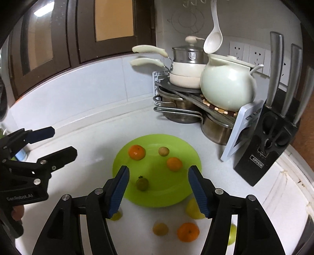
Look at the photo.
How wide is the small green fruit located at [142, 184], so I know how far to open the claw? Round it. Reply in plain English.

The true width of the small green fruit located at [142, 184] is 3 cm.

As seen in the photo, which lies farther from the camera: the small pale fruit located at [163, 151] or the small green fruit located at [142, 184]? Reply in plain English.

Of the small pale fruit located at [163, 151] and the small green fruit located at [142, 184], the more remote from the camera is the small pale fruit.

